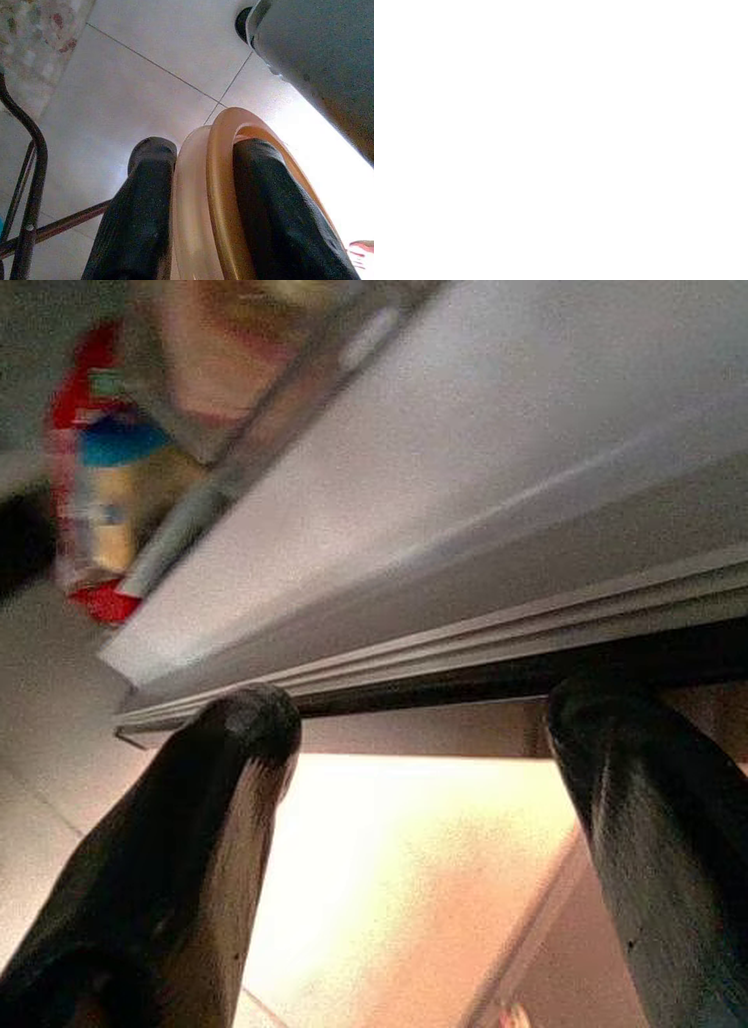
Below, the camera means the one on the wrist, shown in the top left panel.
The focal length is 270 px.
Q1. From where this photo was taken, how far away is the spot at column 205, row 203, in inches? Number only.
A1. 3.0

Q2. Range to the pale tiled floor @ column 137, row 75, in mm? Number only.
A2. 605

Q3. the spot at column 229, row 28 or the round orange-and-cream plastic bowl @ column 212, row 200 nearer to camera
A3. round orange-and-cream plastic bowl @ column 212, row 200

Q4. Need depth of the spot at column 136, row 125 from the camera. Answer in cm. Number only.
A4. 65.2

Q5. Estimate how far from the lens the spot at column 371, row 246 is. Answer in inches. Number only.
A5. 29.0

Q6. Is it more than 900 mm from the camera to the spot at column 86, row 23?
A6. Nope.

